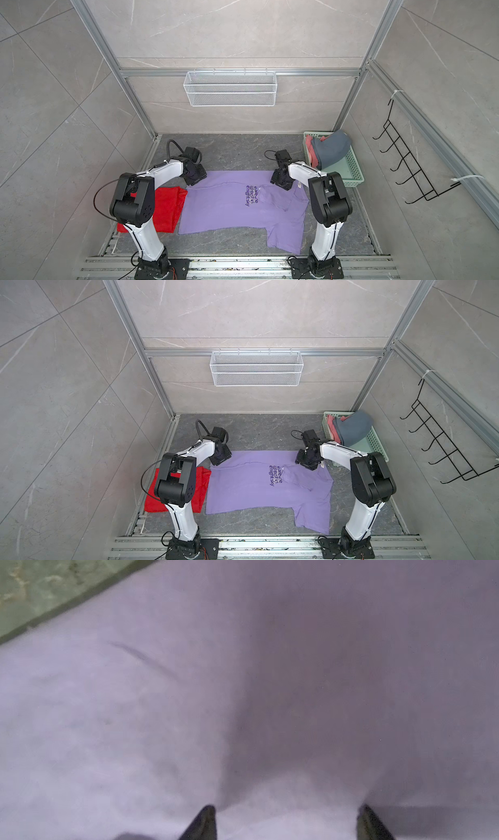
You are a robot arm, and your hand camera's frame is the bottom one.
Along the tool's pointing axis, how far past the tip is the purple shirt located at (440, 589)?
around 0.6 inches
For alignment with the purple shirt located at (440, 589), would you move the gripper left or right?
right
